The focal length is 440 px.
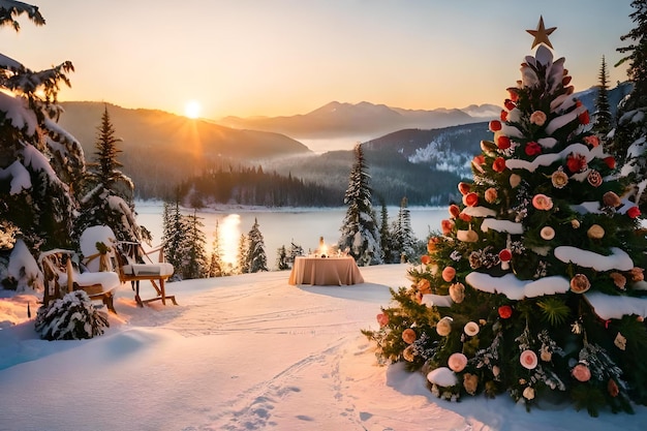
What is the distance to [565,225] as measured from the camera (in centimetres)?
352

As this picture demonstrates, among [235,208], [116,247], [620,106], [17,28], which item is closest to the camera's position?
[17,28]

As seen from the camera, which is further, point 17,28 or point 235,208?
point 235,208

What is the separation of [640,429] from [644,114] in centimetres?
967

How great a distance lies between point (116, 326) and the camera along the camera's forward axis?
659 centimetres

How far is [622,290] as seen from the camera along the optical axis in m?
3.36

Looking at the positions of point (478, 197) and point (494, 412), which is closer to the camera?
point (494, 412)

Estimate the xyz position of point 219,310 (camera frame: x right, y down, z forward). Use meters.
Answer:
(-1.96, 1.80, 8.31)

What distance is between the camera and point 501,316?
3484 millimetres

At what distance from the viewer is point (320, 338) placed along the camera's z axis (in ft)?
19.3

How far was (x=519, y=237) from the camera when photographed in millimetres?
3615

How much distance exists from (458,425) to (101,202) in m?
14.7

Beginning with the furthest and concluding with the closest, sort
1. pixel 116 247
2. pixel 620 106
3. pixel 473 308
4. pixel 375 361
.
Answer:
pixel 620 106 > pixel 116 247 > pixel 375 361 > pixel 473 308

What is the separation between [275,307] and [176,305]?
2.02 metres

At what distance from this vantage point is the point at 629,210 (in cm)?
355

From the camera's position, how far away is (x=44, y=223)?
7.77m

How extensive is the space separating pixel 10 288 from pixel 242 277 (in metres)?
7.39

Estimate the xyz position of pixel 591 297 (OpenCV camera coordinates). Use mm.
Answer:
(1971, 600, 3230)

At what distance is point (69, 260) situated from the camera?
6.46m

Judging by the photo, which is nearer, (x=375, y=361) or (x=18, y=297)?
(x=375, y=361)

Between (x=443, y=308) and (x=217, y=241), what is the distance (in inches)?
1690

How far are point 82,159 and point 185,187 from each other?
6471 centimetres

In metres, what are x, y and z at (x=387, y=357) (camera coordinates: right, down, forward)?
(0.63, 1.39, 4.32)
